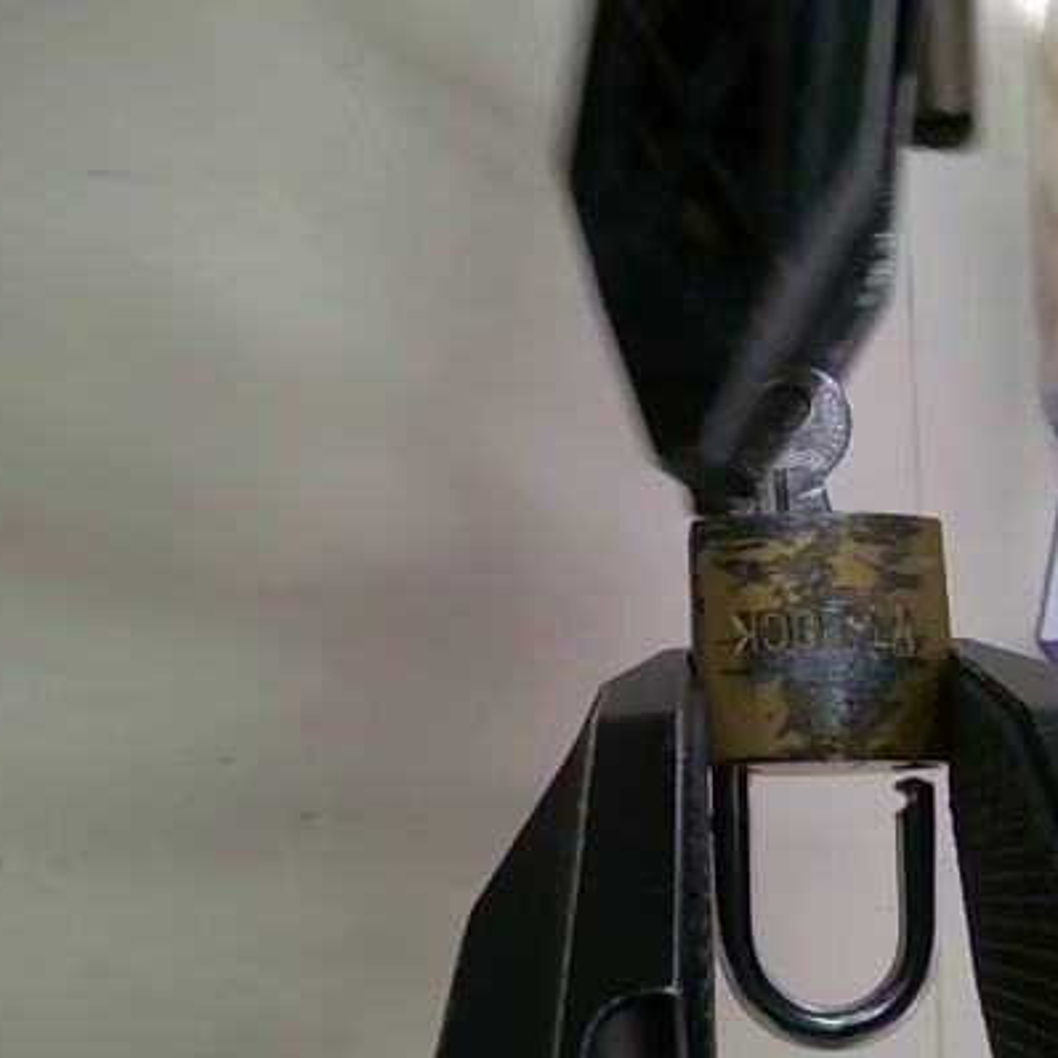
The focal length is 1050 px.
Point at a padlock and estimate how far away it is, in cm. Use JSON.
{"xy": [822, 610], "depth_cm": 9.5}
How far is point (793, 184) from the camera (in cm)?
8.5
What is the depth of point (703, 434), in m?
0.096
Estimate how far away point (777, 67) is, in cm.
8.3
